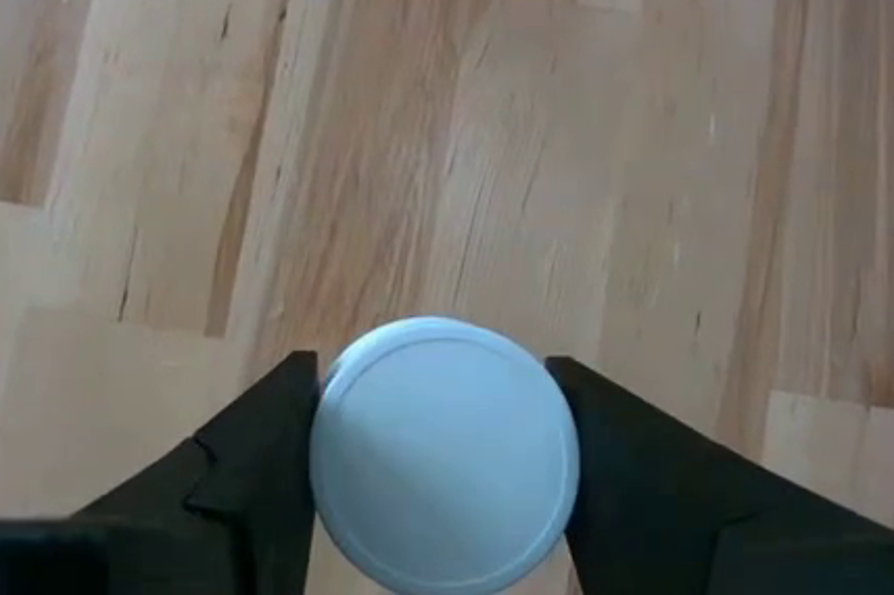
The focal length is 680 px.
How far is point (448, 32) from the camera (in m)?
0.17
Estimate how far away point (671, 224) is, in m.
0.17
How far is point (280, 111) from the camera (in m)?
0.16
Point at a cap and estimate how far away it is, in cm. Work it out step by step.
Location: (443, 458)
Edge pixels: (311, 428), (575, 494)
Apparent size = √((575 - 311)² + (494 - 428)²) = 272 px
Real size ≈ 3.5 cm
Distance = focal length × real size / apparent size = 680 × 3.5 / 272 = 8.8 cm
